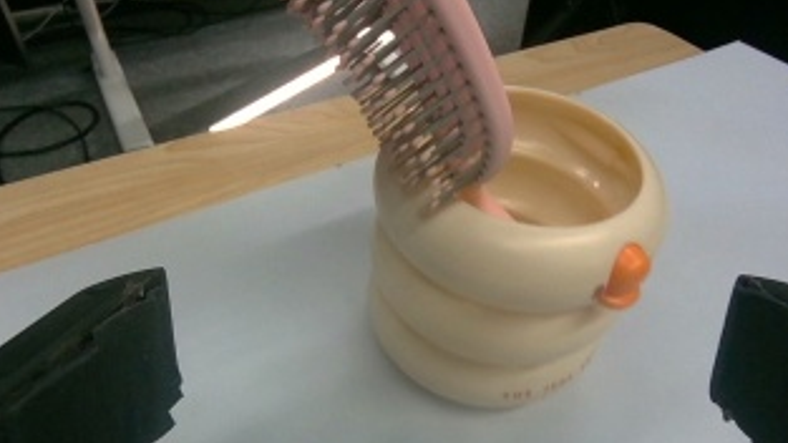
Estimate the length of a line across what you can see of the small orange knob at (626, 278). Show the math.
Actual span: about 1.9 cm
Endpoints: (612, 305), (642, 250)
Span in pixels = sqrt((642 - 612)^2 + (305 - 250)^2) = 63 px
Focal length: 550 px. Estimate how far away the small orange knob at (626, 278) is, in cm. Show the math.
Distance from the camera = focal length * actual span / span in pixels = 550 * 1.9 / 63 = 16.6 cm
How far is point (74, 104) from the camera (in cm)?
141.7
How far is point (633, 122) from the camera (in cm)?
38.8
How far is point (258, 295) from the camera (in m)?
0.263
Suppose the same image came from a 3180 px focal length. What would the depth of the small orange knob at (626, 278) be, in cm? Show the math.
Distance from the camera = focal length * actual span / span in pixels = 3180 * 1.9 / 63 = 95.9 cm
